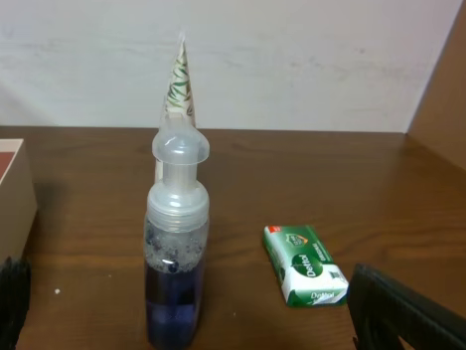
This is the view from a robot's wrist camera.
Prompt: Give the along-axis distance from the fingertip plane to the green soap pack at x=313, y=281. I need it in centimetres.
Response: The approach depth from the fingertips to the green soap pack at x=313, y=281 is about 14.4 cm.

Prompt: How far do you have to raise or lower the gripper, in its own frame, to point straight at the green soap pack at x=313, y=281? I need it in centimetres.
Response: The up/down offset of the green soap pack at x=313, y=281 from the tool axis, in the tool frame, is 13.5 cm down.

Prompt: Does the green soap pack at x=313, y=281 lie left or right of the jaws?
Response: Compared with the jaws, the green soap pack at x=313, y=281 is off to the right.

